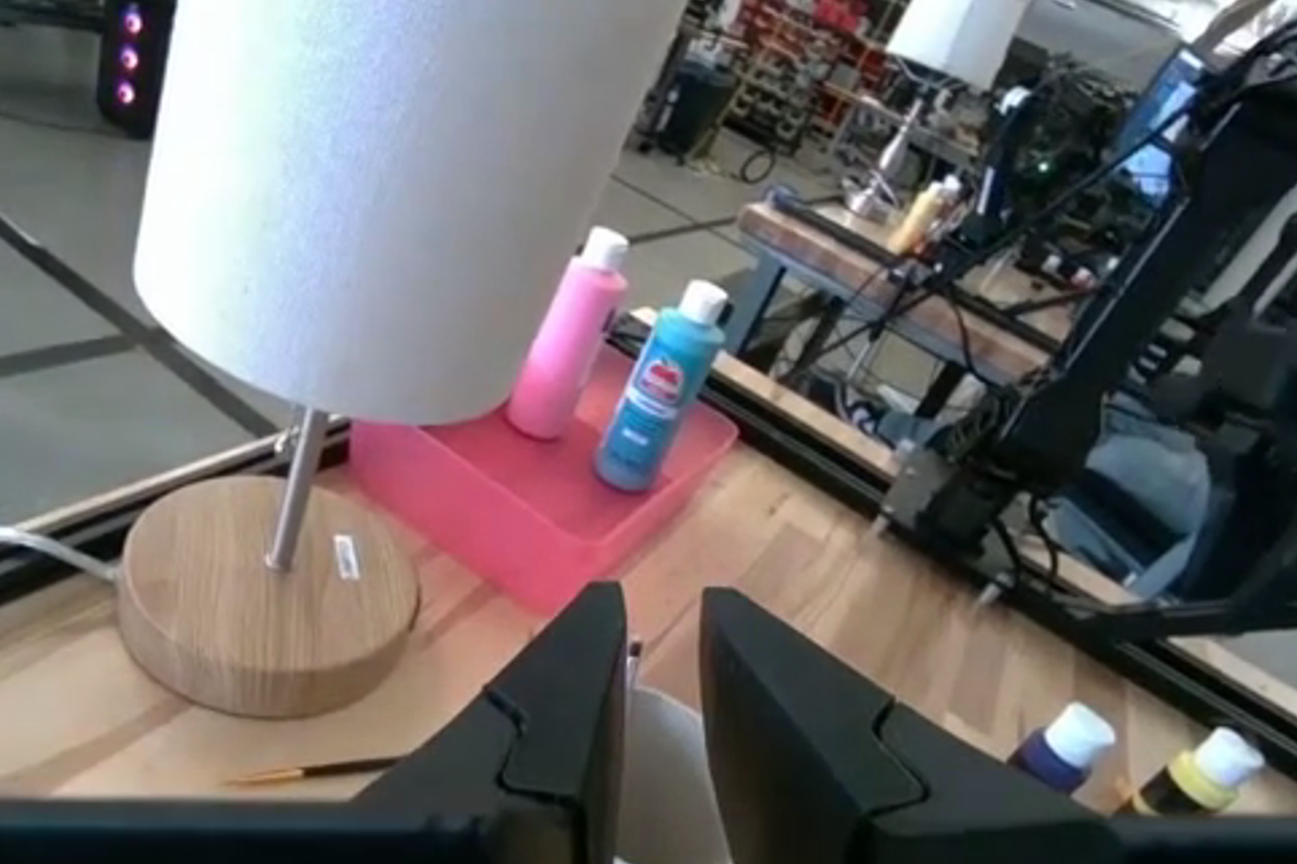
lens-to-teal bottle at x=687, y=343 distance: 61.0 centimeters
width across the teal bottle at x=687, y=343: 4.9 centimeters
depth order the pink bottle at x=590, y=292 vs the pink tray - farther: the pink bottle
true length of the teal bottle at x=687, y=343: 16.5 centimeters
